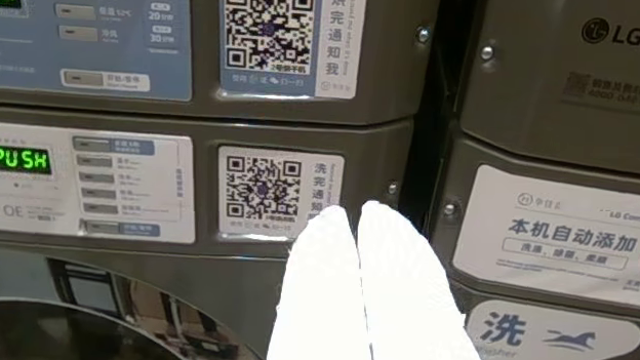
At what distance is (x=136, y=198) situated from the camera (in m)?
0.569

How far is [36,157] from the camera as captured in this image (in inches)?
21.62

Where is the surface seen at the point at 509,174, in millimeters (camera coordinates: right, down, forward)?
(147, -3, 534)

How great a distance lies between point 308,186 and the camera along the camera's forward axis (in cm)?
56.9

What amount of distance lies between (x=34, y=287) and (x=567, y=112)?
0.502m

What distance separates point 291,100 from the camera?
20.60 inches

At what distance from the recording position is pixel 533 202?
1.775 ft

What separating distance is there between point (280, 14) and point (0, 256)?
1.159 ft

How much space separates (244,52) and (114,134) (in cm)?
12.5

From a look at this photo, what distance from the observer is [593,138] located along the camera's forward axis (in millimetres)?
505

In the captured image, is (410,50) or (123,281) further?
(123,281)

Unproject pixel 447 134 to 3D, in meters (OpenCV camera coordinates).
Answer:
(0.104, -0.036, 0.560)

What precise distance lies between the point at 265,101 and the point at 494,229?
215 millimetres

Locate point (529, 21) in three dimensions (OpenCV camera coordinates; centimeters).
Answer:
(14.2, -10.7, 47.7)

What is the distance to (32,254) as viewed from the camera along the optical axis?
2.020 ft

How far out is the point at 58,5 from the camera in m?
0.479

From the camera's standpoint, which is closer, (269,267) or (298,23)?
(298,23)

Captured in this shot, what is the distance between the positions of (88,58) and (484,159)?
310mm

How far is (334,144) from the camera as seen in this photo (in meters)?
0.546

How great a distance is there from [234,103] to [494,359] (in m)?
0.344
